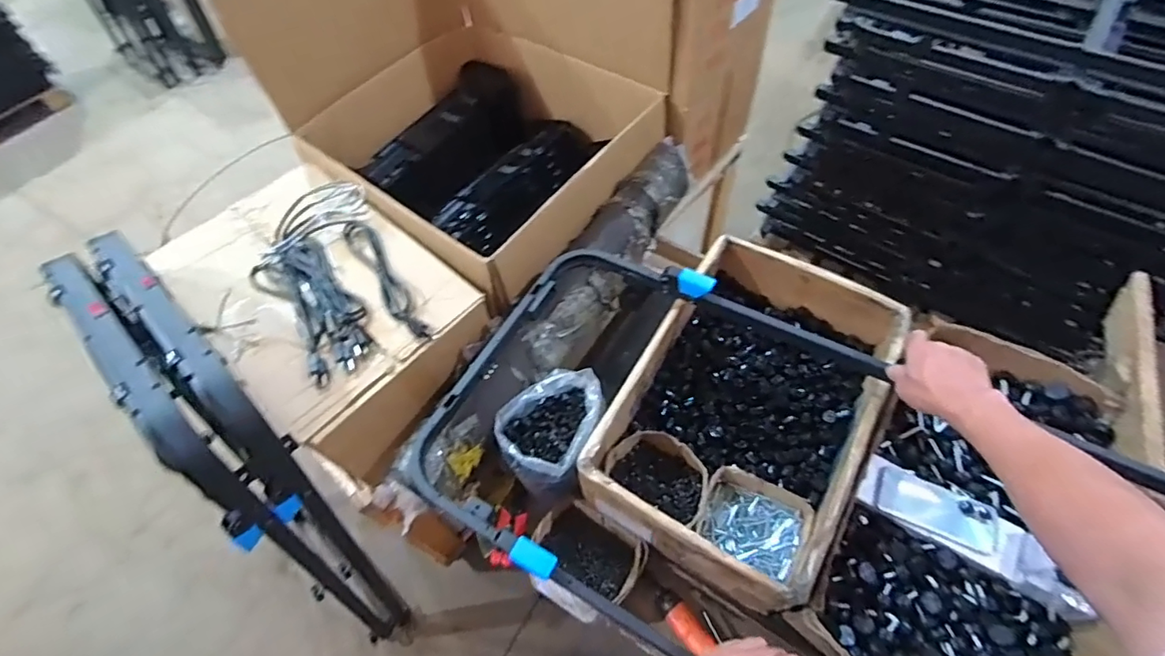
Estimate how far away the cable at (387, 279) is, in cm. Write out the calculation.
Edges: (351, 221), (421, 338)
Actual span ≈ 23.1 cm
Span in pixels = √((421 − 351)² + (338 − 221)²) = 136 px
Focal length ≈ 530 px
Depth = focal length × actual span / span in pixels = 530 × 23.1 / 136 = 90.0 cm
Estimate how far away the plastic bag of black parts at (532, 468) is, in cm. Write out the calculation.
Edges: (548, 376), (548, 508)
Actual span ≈ 21.7 cm
Span in pixels = 508 − 376 = 132 px
Depth = focal length × actual span / span in pixels = 530 × 21.7 / 132 = 87.1 cm
